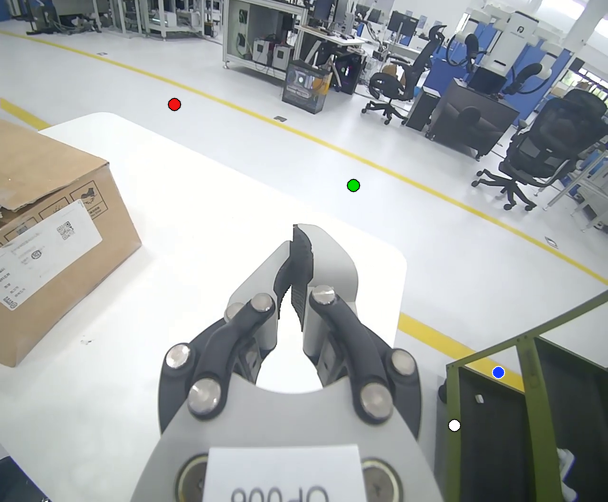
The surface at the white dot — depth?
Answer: 0.75 meters
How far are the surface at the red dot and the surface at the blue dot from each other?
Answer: 3.13 meters
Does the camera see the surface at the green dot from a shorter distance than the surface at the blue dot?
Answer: No
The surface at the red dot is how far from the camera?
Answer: 2.12 meters
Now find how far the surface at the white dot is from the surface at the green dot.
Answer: 1.57 meters
